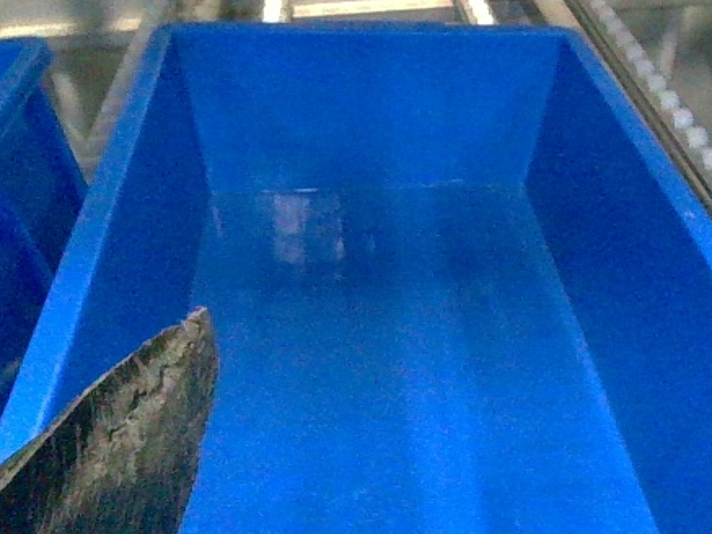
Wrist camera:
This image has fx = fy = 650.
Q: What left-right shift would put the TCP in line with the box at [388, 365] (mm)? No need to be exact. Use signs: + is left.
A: 33
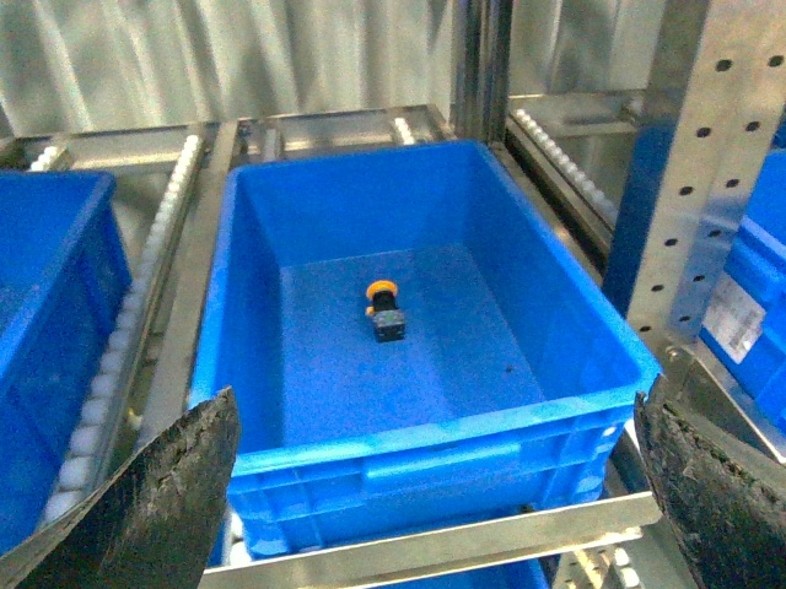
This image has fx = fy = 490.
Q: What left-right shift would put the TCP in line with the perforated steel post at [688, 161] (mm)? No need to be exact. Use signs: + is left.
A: -214
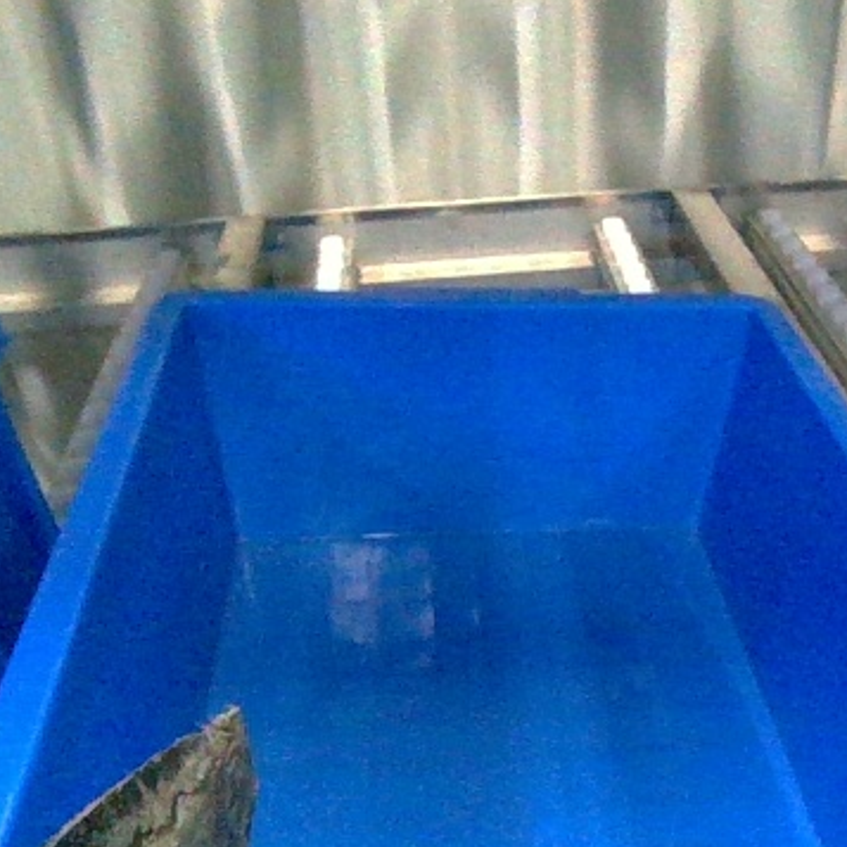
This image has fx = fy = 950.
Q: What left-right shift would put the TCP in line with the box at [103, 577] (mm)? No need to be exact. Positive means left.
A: 189
